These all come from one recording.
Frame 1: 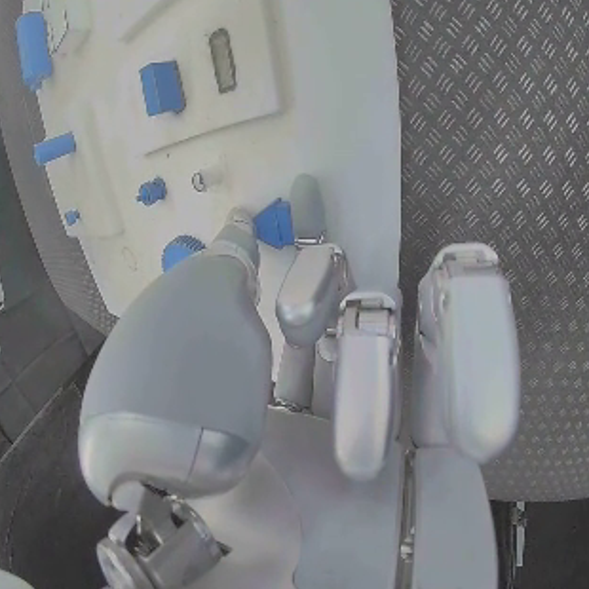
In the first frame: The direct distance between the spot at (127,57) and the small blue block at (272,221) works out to 13.7 centimeters.
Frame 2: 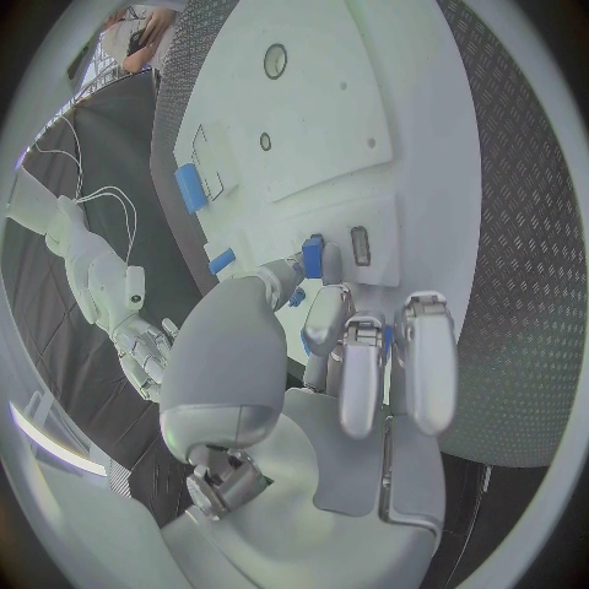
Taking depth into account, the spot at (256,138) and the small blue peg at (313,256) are 9.5 centimeters apart.
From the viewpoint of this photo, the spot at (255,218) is 17.5 centimeters away.
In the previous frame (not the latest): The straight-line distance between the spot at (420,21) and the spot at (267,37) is 6.5 centimeters.
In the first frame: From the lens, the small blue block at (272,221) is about 12.0 centimeters away.
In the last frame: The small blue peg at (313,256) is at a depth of 11.5 centimeters.
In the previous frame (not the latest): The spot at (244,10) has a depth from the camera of 8.2 centimeters.
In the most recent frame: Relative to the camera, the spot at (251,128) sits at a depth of 11.2 centimeters.
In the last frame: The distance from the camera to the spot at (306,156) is 9.8 centimeters.
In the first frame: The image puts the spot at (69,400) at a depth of 74.5 centimeters.
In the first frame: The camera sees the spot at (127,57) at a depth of 11.7 centimeters.
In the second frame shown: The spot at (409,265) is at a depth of 9.8 centimeters.
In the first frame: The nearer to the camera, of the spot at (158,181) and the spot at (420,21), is the spot at (420,21).
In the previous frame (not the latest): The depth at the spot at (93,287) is 31.5 centimeters.
